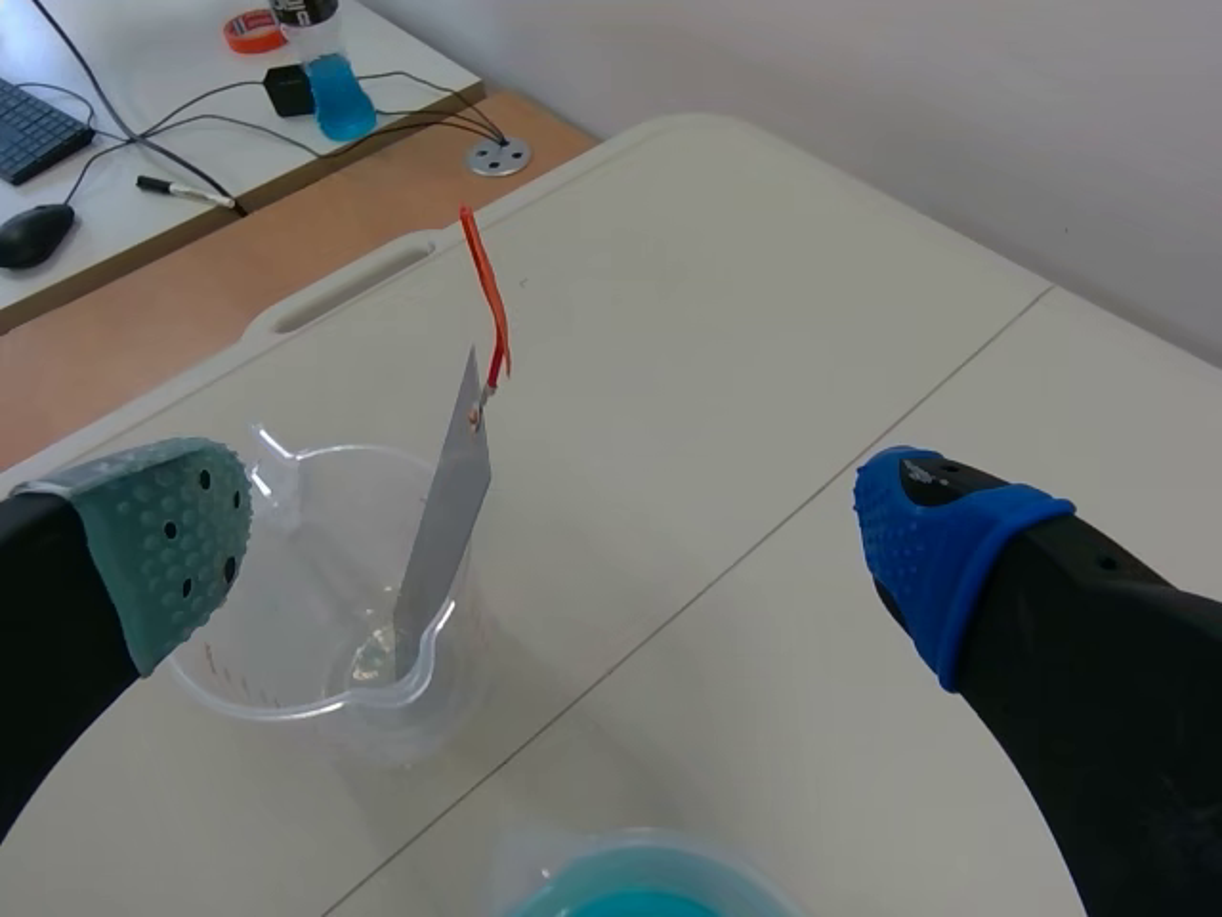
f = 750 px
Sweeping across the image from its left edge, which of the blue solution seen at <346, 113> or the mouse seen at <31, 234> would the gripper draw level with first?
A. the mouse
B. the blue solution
A. the mouse
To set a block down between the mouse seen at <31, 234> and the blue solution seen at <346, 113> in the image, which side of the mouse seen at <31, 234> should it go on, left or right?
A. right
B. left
A. right
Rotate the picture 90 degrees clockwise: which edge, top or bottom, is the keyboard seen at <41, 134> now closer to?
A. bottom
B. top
B. top
